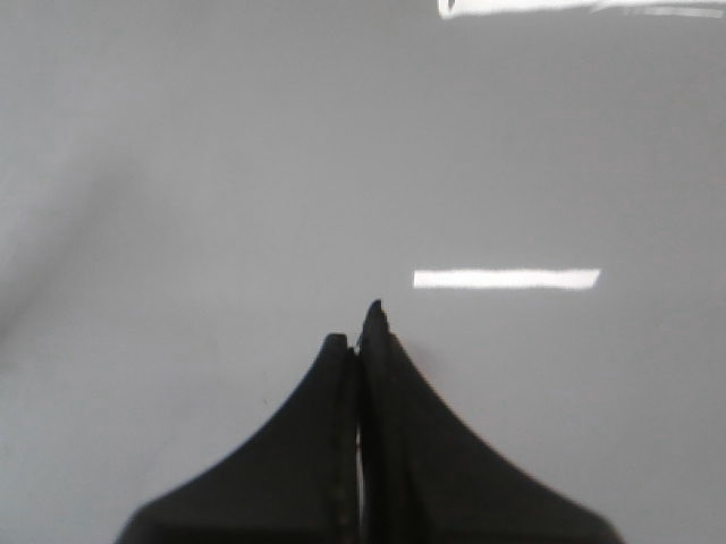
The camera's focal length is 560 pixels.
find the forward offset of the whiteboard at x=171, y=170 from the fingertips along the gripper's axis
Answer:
The whiteboard at x=171, y=170 lies ahead of the gripper tips, along the gripper axis, by 34.7 centimetres.
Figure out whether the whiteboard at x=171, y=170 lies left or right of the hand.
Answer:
Relative to the end effector, the whiteboard at x=171, y=170 falls on the left.
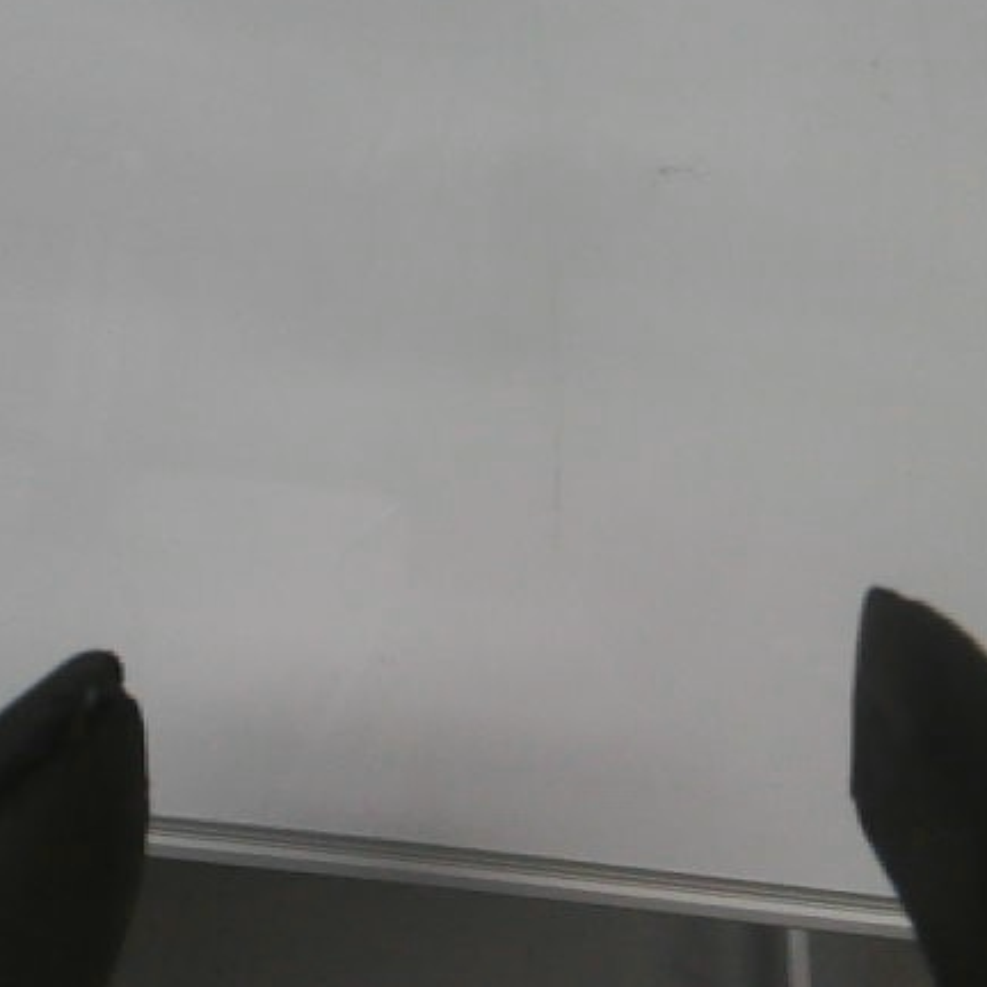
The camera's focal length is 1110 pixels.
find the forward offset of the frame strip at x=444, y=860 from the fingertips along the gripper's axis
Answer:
The frame strip at x=444, y=860 lies ahead of the gripper tips, along the gripper axis, by 20.4 centimetres.
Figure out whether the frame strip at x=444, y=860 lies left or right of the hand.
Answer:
Relative to the end effector, the frame strip at x=444, y=860 falls on the left.
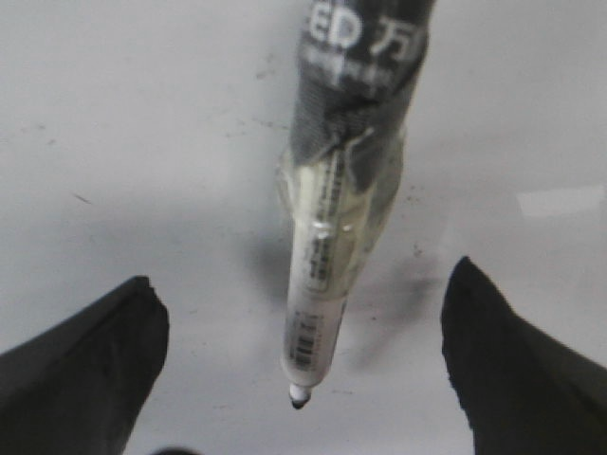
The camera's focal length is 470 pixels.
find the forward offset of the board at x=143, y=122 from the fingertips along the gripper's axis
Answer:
The board at x=143, y=122 lies ahead of the gripper tips, along the gripper axis, by 1.4 centimetres.
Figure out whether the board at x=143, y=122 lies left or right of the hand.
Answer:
Relative to the end effector, the board at x=143, y=122 falls on the left.
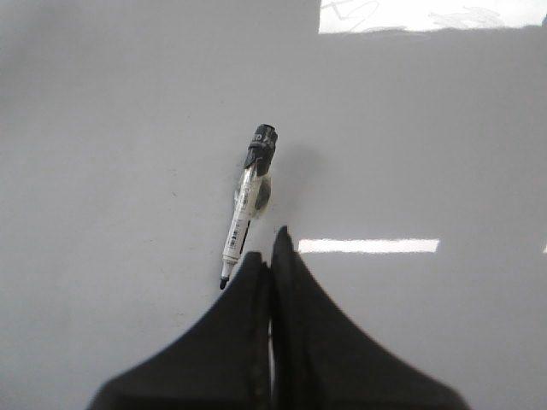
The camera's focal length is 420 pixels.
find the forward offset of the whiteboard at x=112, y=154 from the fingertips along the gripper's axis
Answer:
The whiteboard lies ahead of the gripper tips, along the gripper axis, by 26.5 centimetres.
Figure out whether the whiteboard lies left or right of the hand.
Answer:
Relative to the end effector, the whiteboard falls on the left.
